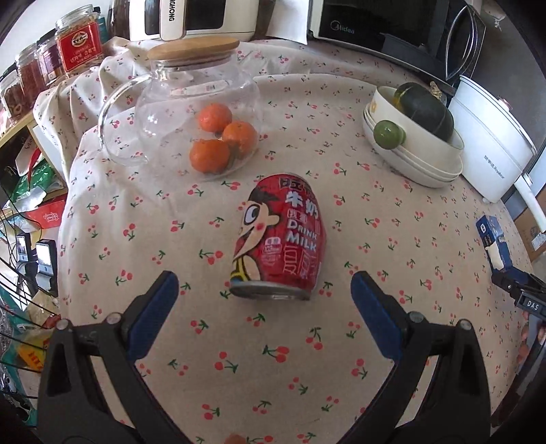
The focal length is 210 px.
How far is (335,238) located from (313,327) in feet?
0.26

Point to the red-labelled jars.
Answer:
[78, 44]

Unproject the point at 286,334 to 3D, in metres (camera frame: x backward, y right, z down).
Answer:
(-0.127, 0.016, 0.082)

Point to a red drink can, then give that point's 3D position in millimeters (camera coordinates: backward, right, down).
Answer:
(278, 239), at (-115, 8, 14)

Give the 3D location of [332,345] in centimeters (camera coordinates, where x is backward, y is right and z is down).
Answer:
(-12.2, 4.9, 9.3)

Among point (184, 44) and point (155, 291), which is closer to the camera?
point (155, 291)

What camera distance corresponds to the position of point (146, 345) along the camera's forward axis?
65 millimetres

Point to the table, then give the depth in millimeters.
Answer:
(341, 376), 108 millimeters

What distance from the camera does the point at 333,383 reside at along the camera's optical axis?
105mm

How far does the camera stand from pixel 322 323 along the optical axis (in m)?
0.13

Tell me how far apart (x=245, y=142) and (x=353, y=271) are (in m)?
0.16

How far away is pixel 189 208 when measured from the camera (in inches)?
7.04

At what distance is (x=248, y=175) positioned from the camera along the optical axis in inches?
8.15

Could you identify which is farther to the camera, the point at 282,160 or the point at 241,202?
the point at 282,160

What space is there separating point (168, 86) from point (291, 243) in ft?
0.51

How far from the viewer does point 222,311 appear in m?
0.13

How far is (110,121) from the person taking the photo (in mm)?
225

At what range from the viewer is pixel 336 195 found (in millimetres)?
202

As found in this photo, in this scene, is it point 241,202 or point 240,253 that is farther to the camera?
point 241,202

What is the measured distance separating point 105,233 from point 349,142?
30.9 centimetres
